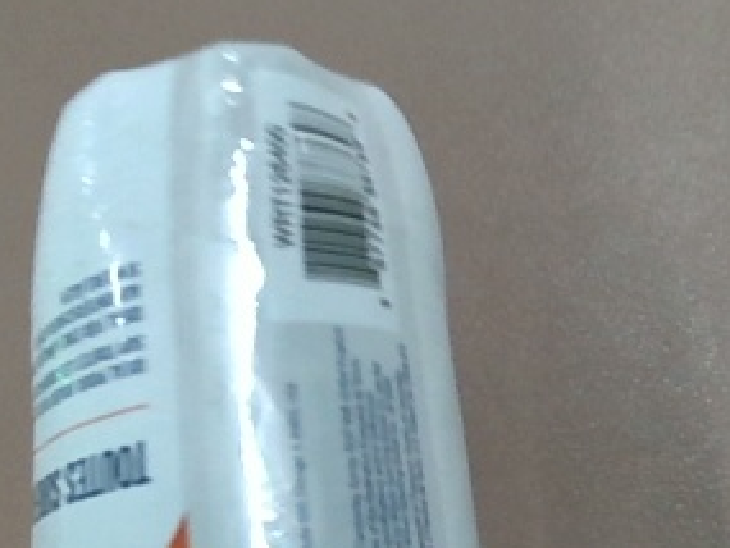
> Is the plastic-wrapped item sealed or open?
It looks sealed in its shiny plastic wrap.
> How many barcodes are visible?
There is one barcode visible.
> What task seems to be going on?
Possibly inspecting or scanning a packaged item.
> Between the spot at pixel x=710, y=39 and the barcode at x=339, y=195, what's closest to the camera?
The barcode at x=339, y=195.
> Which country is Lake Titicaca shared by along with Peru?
Lake Titicaca is shared by Peru and Bolivia.
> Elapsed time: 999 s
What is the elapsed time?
999 seconds.
